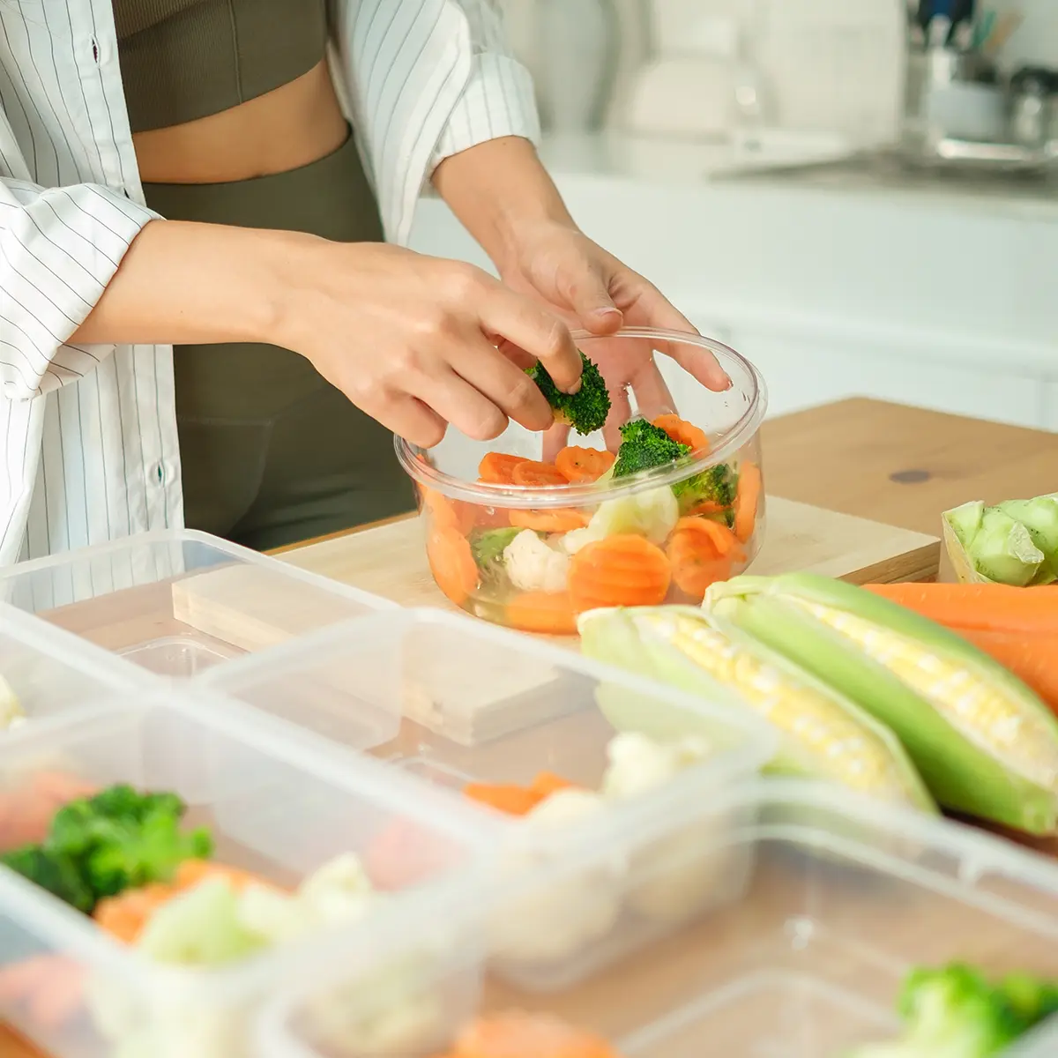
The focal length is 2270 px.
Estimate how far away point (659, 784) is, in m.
0.697
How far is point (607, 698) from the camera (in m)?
0.764
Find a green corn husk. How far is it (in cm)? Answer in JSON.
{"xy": [757, 689], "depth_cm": 76.0}
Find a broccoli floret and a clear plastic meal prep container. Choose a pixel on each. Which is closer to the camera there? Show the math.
Broccoli floret: pixel (122, 839), depth ≈ 68.9 cm
Clear plastic meal prep container: pixel (520, 737), depth ≈ 78.9 cm
Depths: 68.9 < 78.9
Answer: broccoli floret
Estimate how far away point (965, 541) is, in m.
0.940
